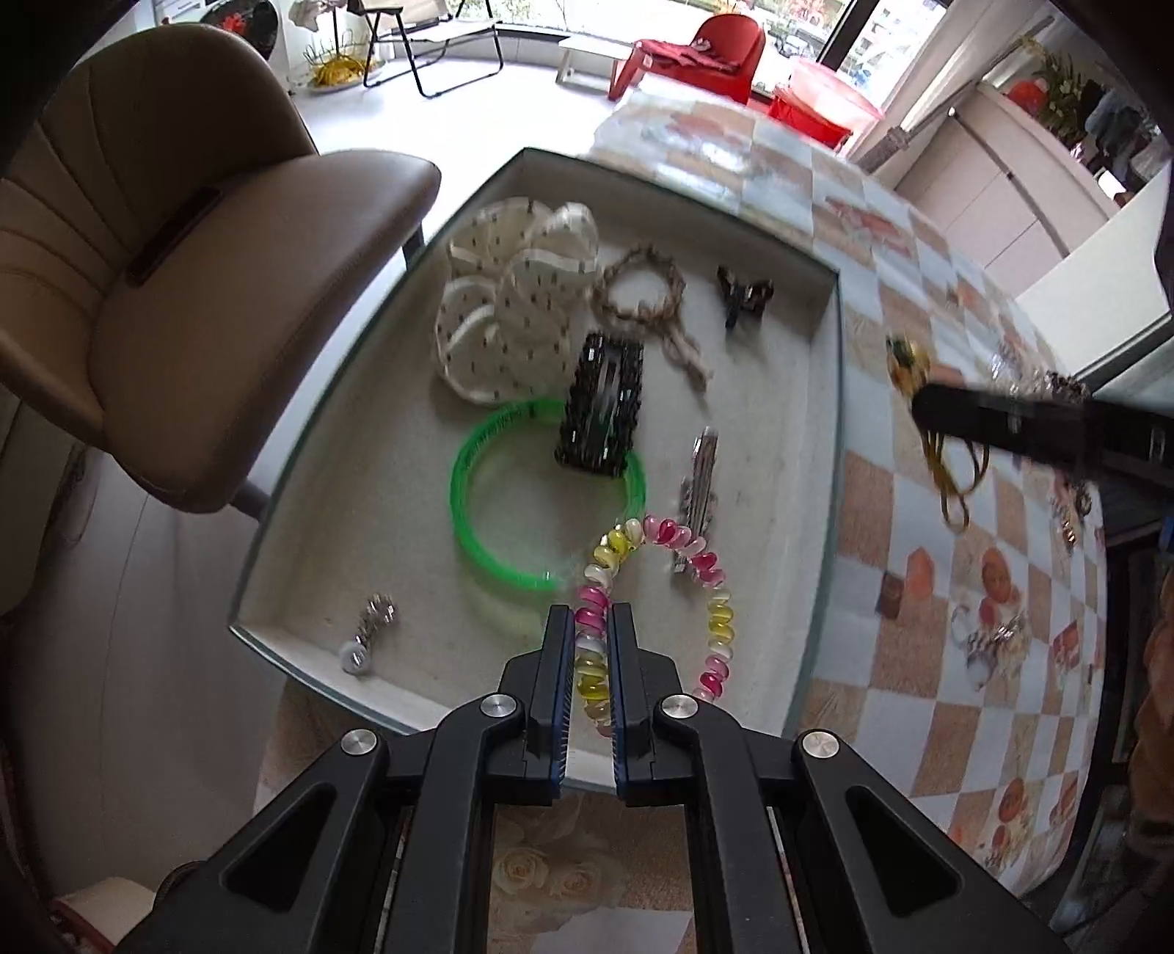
i wonder if the black beaded barrette @ column 596, row 428 is wider than 10 mm
Yes or no?
=> Yes.
The shallow white tray — depth? Measure in mm.
=> 169
Quick one: depth of the silver clip @ column 698, row 501? Measure in mm.
=> 191
